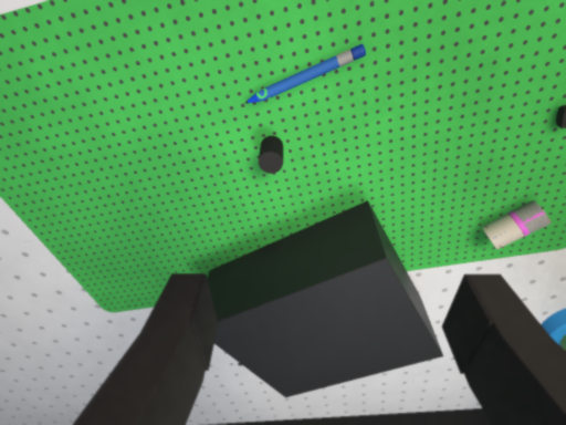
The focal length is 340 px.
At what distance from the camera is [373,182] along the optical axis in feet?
1.025

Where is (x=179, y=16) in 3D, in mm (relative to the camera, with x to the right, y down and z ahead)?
(-71, -134, 230)

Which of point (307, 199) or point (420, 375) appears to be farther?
point (420, 375)

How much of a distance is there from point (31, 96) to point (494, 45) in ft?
1.153

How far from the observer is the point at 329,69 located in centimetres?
24.3

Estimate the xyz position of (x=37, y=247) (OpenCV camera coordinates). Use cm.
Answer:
(-26.9, 3.8, 36.8)

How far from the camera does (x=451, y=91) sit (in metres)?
0.261

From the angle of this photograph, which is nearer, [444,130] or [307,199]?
[444,130]

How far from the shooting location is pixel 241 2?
225mm

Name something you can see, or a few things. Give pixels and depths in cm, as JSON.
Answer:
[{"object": "box", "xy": [322, 307], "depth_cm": 30.2}, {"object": "battery", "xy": [516, 224], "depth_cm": 31.5}, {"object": "cap", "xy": [271, 154], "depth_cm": 26.3}, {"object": "pen", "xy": [308, 74], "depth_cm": 24.5}]

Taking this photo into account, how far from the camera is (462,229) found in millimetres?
348

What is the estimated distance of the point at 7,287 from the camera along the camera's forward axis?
0.410 meters

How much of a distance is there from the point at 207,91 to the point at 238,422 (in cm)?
64.2

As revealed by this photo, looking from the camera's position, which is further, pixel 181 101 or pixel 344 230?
pixel 344 230

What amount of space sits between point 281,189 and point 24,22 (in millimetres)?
225

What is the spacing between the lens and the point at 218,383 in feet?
1.837

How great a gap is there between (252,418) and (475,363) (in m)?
0.677

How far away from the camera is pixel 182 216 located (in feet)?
1.112
